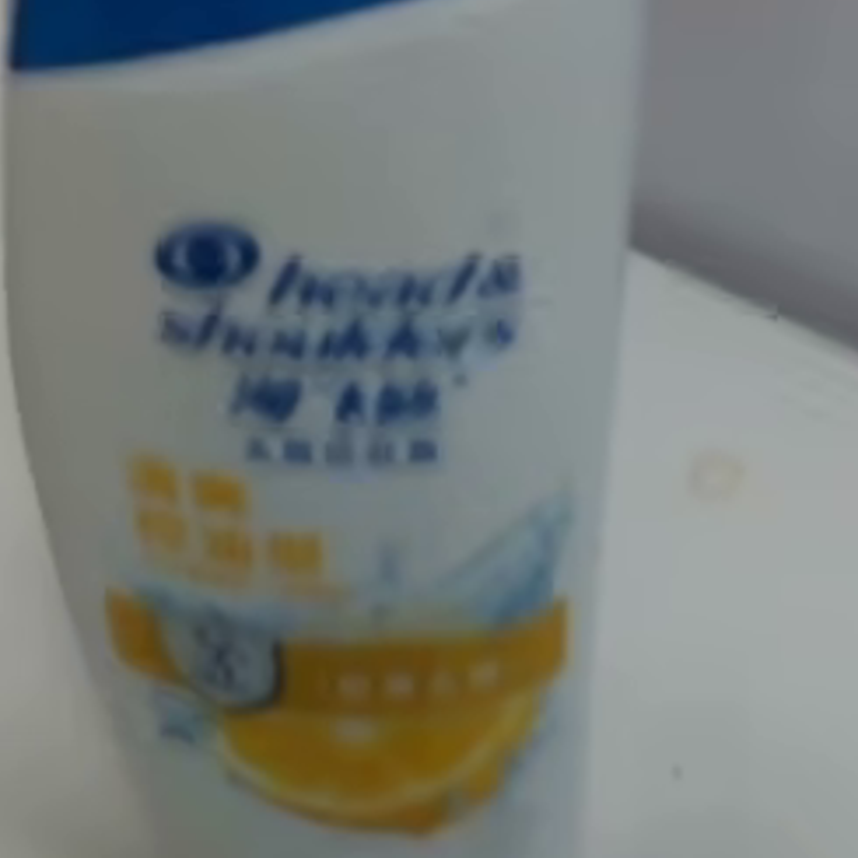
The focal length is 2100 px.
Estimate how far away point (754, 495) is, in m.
0.340
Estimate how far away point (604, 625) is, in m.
0.321
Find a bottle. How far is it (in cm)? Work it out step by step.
Pixel: (341, 421)
Edges: (8, 321), (616, 359)
Span in pixels = sqrt((616 - 8)**2 + (359 - 321)**2) = 609 px
Physical span ~ 5.7 cm
Depth = focal length * physical span / span in pixels = 2100 * 5.7 / 609 = 19.7 cm
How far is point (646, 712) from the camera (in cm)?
31.1
